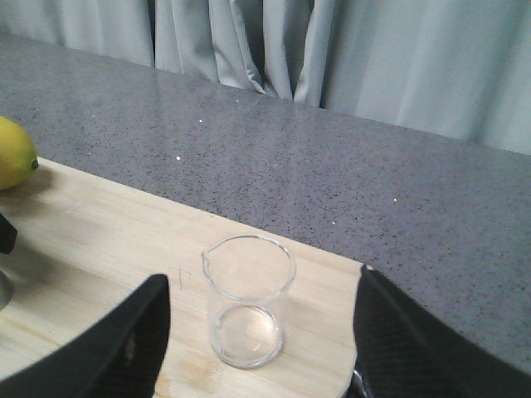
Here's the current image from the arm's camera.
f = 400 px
Prompt: If the gripper moves 10 cm in the direction it points, is it still short of the lemon, or not? (yes/no)
Response: yes

Prompt: Which way, and how far, should the hand shift sideways to be centered on the lemon?
Response: 19.7 cm to the left

